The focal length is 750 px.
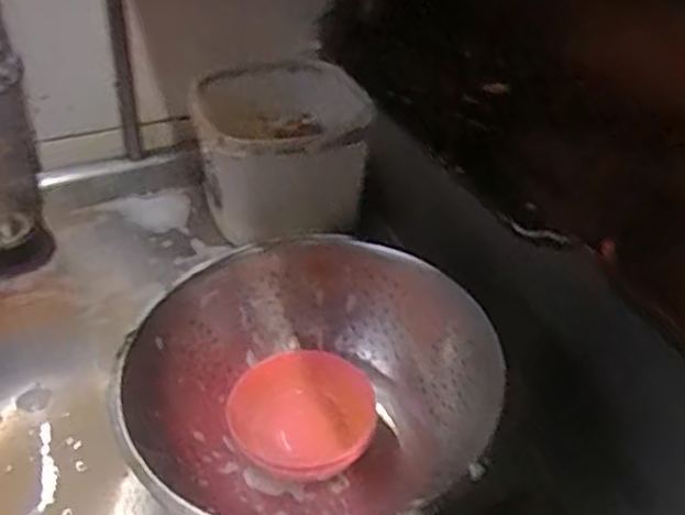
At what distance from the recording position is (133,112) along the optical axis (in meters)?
1.022

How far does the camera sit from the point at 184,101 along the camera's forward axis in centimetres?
101.1

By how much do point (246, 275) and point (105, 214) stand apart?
1.194 feet

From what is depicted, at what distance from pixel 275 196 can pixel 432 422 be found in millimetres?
400

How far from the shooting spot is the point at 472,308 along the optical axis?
677 mm

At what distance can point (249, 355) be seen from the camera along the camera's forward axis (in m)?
0.761

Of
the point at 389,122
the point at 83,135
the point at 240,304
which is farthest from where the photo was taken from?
the point at 83,135

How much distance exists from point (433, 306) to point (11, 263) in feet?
1.779

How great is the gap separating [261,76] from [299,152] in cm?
16.3

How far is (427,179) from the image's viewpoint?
0.921m

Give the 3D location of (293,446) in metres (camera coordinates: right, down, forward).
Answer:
(-0.047, 0.178, 0.707)

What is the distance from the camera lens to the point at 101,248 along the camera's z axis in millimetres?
962

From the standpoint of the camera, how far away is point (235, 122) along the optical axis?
102.9 centimetres

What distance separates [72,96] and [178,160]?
165 millimetres

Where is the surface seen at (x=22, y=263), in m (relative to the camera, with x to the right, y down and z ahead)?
(-0.402, 0.008, 0.925)

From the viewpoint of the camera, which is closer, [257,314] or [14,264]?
[257,314]

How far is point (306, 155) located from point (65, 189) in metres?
0.345

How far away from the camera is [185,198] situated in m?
1.054

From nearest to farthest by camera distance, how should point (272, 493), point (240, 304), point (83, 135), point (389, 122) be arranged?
point (272, 493) → point (240, 304) → point (389, 122) → point (83, 135)

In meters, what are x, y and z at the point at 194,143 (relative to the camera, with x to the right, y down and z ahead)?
(-0.210, -0.161, 1.047)

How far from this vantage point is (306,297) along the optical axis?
0.781m

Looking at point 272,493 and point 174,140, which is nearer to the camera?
point 272,493

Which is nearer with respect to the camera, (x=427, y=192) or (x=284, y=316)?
(x=284, y=316)
